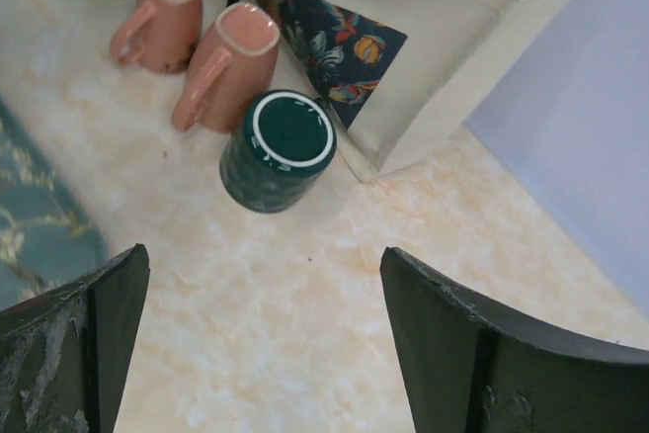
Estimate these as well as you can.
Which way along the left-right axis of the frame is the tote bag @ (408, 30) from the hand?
Right.
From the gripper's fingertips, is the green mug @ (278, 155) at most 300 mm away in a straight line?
Yes.
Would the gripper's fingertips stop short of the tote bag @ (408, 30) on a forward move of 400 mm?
No.
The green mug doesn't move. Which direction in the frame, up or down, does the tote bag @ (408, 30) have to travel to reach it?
Down.
